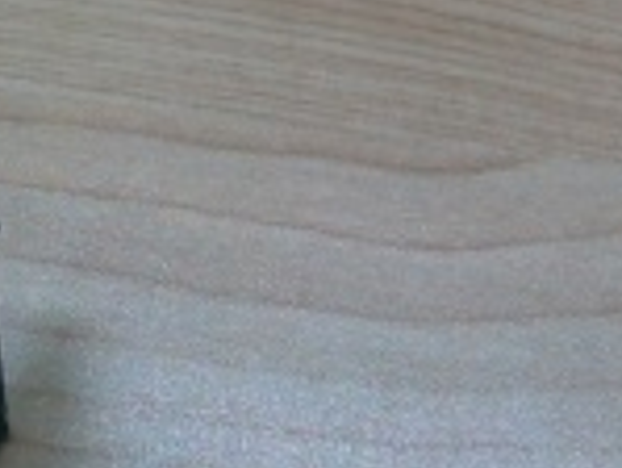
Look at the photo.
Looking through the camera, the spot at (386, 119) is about 112 mm away.
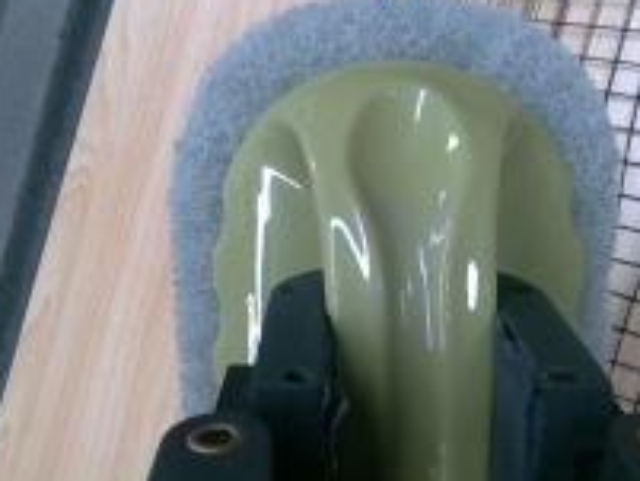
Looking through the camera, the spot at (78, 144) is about 431 mm away.
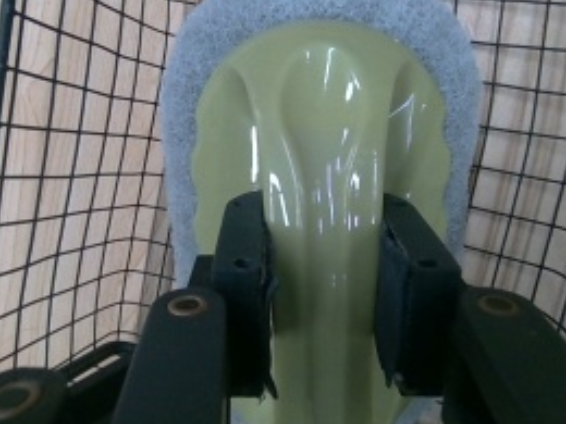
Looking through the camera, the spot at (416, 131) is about 103 mm away.
